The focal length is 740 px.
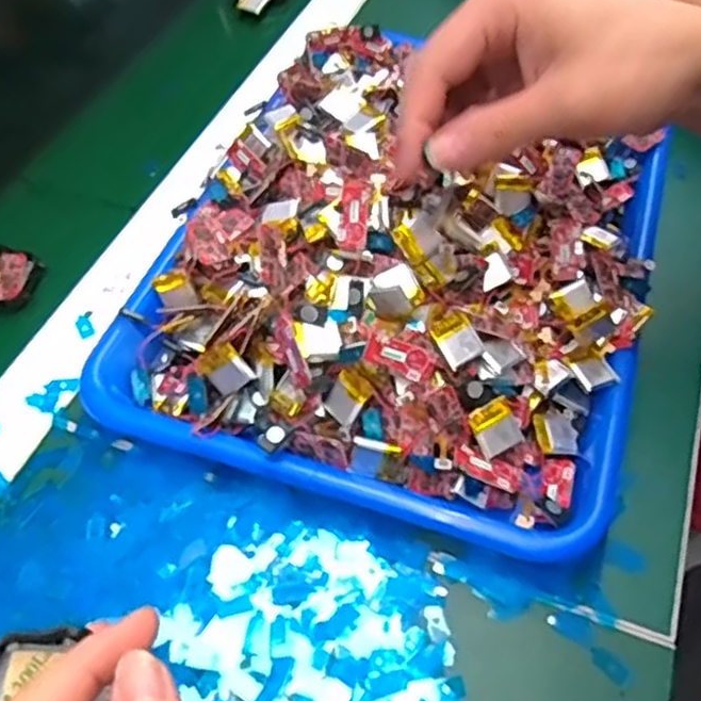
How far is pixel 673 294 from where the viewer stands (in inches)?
15.92

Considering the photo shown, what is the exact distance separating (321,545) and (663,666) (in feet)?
0.49

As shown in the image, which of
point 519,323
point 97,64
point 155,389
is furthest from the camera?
point 97,64

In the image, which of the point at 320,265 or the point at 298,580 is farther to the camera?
the point at 320,265

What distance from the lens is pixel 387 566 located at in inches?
13.02

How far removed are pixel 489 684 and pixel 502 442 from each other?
0.10m

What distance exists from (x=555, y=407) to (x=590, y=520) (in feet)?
0.20

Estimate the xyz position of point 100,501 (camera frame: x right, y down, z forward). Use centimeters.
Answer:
(-11.3, 6.8, 35.6)

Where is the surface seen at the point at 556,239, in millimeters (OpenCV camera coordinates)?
(101, -55, 354)

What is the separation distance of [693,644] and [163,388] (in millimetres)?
352

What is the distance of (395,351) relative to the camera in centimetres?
31.2

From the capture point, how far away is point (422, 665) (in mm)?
309

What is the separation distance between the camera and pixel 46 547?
1.133ft

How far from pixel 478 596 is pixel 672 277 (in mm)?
213

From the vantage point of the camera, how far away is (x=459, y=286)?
1.108 ft

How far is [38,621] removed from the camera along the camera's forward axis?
32.7 cm

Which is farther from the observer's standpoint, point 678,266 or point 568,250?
point 678,266

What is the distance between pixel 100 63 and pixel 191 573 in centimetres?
113.4

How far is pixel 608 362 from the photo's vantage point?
346 mm

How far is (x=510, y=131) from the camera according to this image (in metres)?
0.28

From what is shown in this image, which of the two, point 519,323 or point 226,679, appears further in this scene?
point 519,323

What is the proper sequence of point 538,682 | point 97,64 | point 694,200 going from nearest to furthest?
point 538,682 → point 694,200 → point 97,64

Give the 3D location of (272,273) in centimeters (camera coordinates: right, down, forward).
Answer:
(-3.7, -3.7, 35.7)
